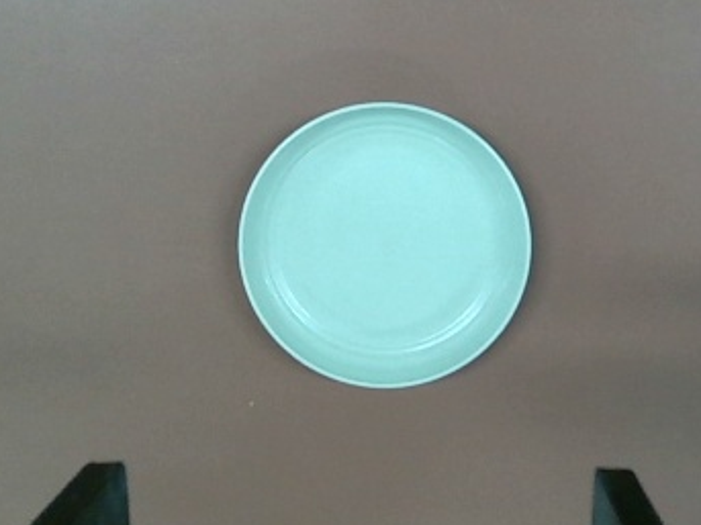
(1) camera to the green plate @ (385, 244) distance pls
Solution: 559mm.
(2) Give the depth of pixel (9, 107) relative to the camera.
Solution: 566mm.
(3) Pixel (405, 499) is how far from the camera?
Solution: 607mm.
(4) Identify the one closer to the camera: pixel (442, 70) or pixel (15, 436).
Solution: Pixel (442, 70).
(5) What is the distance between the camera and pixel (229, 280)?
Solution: 581mm.
